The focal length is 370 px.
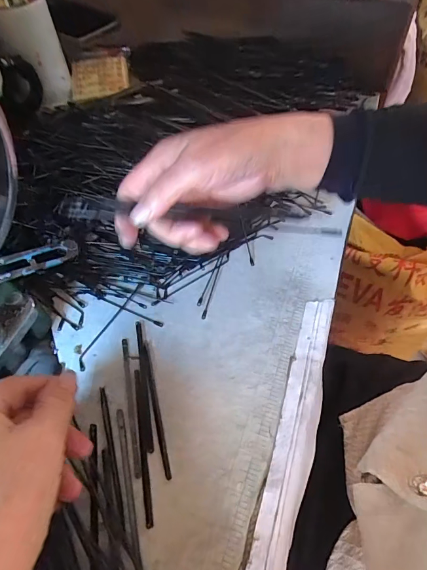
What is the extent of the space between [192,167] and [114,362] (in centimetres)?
15.5

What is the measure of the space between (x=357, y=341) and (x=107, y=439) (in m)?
0.599

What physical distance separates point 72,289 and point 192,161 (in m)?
0.159

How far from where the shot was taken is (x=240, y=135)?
0.817 ft

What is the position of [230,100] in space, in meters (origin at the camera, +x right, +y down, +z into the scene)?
(0.020, -0.218, 0.437)

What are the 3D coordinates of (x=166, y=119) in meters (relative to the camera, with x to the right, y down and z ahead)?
(-0.055, -0.193, 0.429)

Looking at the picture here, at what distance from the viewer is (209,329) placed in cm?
29.4

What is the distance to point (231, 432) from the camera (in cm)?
25.0

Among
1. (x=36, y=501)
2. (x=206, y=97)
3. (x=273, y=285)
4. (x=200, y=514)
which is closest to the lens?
(x=36, y=501)

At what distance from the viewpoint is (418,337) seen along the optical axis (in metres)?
0.721

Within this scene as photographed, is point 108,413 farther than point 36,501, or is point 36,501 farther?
point 108,413

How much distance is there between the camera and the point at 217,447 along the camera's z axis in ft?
0.800

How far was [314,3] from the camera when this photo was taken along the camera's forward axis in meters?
0.451

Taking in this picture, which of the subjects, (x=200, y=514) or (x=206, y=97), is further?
(x=206, y=97)

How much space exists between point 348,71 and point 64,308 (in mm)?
484

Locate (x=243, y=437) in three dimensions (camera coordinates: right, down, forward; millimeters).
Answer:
(20, 102, 248)

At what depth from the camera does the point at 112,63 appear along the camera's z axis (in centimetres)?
48.7

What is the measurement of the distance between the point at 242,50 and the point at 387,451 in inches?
18.32

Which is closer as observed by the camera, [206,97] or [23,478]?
[23,478]

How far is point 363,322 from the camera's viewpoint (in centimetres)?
67.7

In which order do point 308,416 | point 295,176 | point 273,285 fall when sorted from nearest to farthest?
point 308,416 < point 295,176 < point 273,285

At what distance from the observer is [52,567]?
0.668ft

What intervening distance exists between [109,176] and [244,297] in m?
0.173
